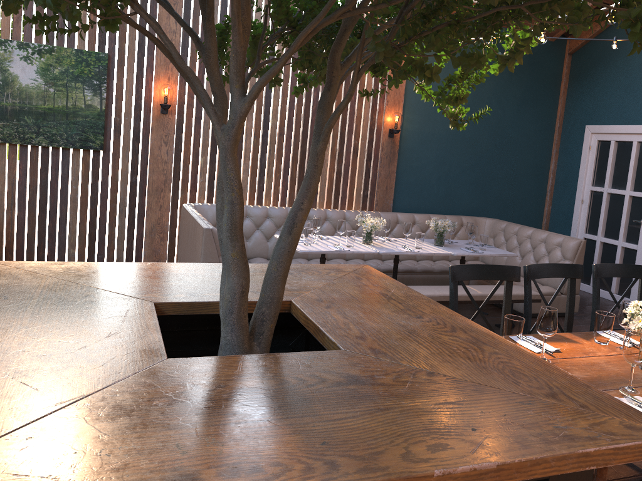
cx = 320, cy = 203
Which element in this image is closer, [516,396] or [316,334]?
[516,396]

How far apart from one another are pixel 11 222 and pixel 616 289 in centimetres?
703

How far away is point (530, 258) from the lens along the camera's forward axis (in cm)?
646

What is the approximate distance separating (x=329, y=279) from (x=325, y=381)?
111 centimetres

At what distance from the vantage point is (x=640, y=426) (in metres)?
1.35

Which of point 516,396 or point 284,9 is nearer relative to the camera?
point 516,396

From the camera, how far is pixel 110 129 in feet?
19.0

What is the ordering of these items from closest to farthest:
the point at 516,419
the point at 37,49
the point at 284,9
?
1. the point at 516,419
2. the point at 284,9
3. the point at 37,49

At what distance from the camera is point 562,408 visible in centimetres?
141

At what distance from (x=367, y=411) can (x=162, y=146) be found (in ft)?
16.9

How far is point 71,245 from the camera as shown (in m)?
5.81

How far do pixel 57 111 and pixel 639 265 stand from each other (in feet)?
17.2

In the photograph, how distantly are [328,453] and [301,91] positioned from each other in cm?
209

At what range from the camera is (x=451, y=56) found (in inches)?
63.9

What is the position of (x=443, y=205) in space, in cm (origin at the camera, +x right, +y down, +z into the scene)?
(164, 3, 741)

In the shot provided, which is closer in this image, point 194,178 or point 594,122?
point 194,178

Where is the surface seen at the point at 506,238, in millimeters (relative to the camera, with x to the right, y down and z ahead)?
(2325, 441, 6939)

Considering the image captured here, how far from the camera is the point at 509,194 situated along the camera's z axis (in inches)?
306

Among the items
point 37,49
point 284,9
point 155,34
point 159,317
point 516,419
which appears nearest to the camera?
point 516,419

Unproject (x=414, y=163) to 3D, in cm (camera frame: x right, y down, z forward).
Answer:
(120, -51, 717)

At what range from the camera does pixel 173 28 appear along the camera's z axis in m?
5.88

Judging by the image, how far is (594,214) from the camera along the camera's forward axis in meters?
7.37

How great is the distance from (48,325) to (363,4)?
4.66 ft
